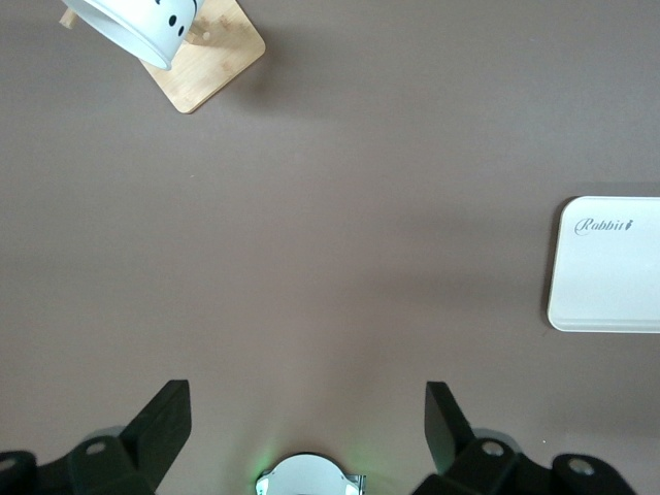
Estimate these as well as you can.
Lateral shift needed to align the end effector with the cup? Roughly is fine. Left: 14 centimeters
How far is it, along the gripper's heading, from the fingertips to the cup? Roughly is fine. 17 centimeters
Find how much the cup is above or below the end effector axis, per the wrist camera. Roughly is fine. Up: 23 centimeters
